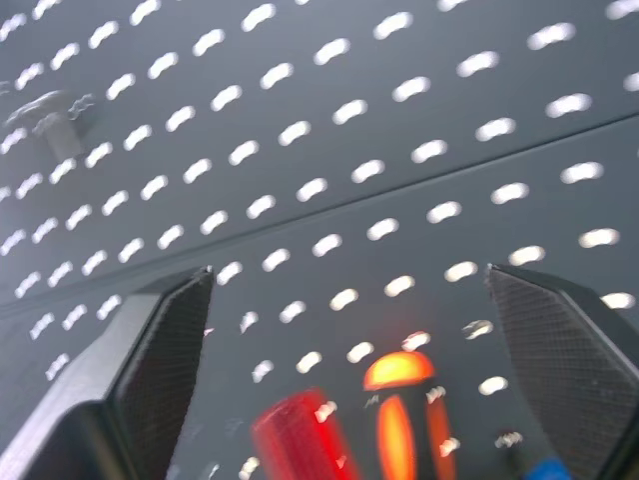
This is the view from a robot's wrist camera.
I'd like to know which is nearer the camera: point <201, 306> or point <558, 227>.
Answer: Point <201, 306>
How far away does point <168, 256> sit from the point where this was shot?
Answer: 7.3 inches
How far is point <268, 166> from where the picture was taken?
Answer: 6.7 inches
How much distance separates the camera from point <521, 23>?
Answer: 5.7 inches
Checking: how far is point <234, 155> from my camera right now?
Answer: 6.7 inches
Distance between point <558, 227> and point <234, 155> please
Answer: 5.4 inches
